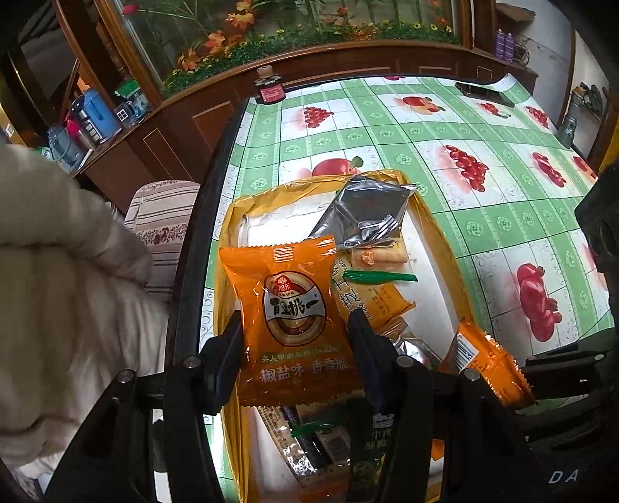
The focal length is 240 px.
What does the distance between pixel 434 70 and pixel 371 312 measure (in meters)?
1.475

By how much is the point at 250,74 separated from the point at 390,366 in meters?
1.228

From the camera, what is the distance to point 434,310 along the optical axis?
0.177 meters

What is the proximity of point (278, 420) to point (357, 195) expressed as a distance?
0.187 meters

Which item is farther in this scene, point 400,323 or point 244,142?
point 244,142

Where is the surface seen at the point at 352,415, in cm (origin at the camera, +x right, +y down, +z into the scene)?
(3.4, 10.0, 12.1)

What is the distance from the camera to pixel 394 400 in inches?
2.46

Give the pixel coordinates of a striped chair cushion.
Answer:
(163, 217)

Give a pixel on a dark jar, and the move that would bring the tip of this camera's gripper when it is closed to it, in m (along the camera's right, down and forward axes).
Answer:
(269, 87), offset (-0.060, -0.391, 0.287)

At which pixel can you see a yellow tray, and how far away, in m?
[438,233], 0.176 m

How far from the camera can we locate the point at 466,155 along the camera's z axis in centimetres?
25.8

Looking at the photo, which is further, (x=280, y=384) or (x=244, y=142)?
(x=244, y=142)

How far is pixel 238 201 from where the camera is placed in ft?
0.754

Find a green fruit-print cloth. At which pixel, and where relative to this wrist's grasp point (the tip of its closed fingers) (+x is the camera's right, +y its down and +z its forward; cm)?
(483,173), offset (24.9, -14.3, 10.5)

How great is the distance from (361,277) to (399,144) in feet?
0.763

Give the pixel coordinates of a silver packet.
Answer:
(363, 217)

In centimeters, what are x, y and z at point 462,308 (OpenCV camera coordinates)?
(12.8, 4.2, 15.0)

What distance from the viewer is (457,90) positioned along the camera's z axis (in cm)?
36.9

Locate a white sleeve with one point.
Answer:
(58,271)

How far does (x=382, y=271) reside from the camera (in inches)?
6.85

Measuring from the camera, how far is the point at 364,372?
84 mm

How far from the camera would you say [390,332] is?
0.171 metres

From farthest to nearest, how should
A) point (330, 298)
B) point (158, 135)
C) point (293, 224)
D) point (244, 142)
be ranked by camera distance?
point (158, 135)
point (244, 142)
point (293, 224)
point (330, 298)
